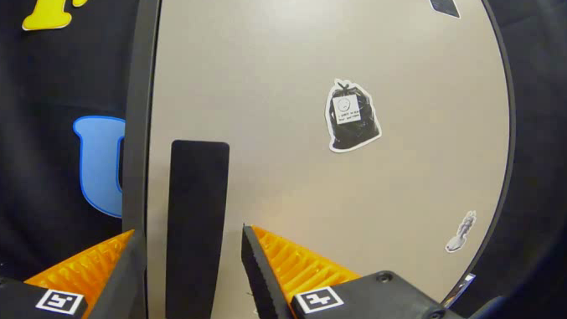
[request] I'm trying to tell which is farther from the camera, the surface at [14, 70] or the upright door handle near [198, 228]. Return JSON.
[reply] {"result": "surface at [14, 70]"}
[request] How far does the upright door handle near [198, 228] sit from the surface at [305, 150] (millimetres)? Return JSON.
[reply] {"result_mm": 85}
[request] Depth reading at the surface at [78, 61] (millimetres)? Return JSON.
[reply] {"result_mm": 479}
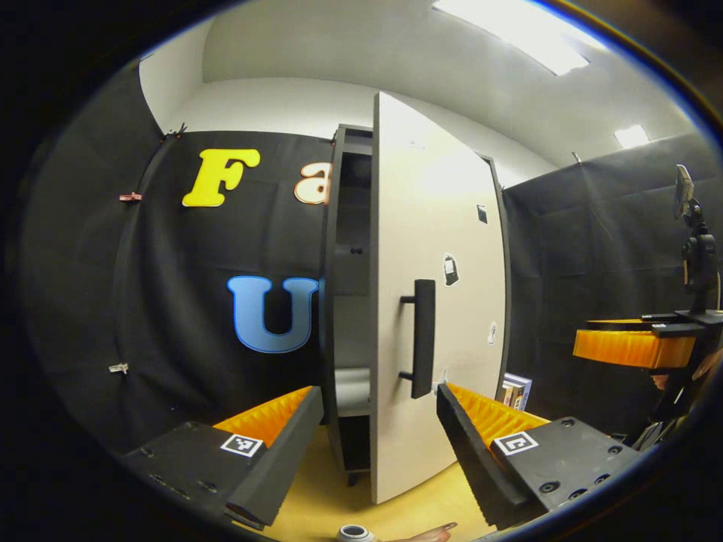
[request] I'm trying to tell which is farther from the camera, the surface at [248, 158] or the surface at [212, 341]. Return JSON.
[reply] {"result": "surface at [248, 158]"}
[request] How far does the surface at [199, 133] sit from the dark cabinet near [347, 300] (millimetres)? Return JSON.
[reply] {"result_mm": 1146}
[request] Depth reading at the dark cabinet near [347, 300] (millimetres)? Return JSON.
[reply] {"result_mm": 687}
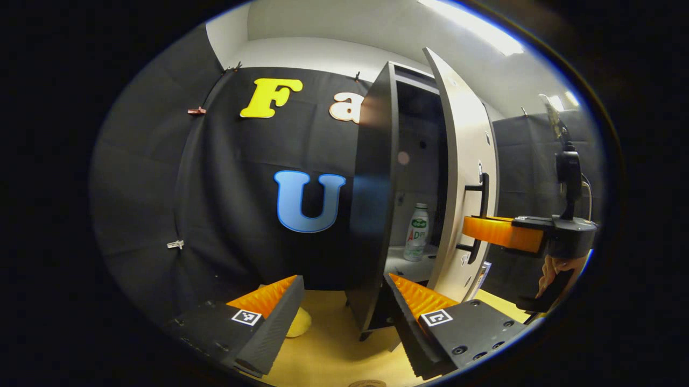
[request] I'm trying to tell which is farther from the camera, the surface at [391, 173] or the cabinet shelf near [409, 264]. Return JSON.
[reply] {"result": "cabinet shelf near [409, 264]"}
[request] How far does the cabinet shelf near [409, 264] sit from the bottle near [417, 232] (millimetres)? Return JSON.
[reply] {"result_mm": 118}
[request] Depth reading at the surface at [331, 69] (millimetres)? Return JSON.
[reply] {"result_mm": 844}
